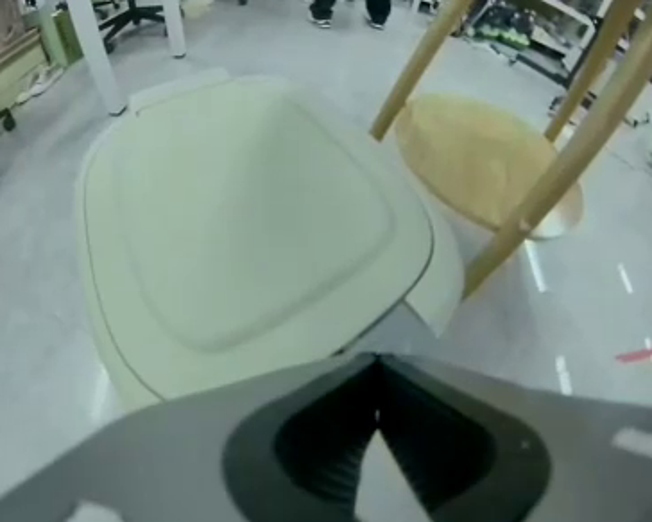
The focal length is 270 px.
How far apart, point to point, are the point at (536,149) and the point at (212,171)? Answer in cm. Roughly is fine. 56 cm
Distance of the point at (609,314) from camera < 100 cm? yep
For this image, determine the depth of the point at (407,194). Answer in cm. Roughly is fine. 16 cm
